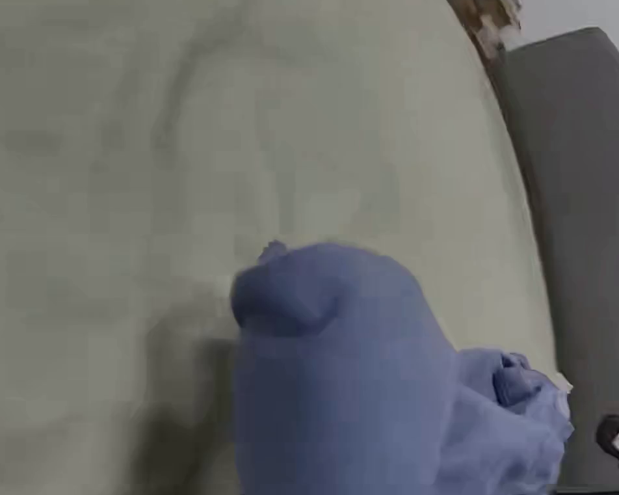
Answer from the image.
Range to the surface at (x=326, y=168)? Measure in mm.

Looks like 242 millimeters.

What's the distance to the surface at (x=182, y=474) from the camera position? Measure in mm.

It's about 113 millimeters away.

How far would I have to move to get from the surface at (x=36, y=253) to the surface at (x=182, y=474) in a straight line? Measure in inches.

approx 3.7 inches

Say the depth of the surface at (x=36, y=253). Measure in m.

The depth is 0.102 meters.

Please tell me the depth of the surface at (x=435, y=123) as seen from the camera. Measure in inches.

The surface at (x=435, y=123) sits about 19.0 inches away.

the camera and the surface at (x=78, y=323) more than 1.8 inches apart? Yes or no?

Yes

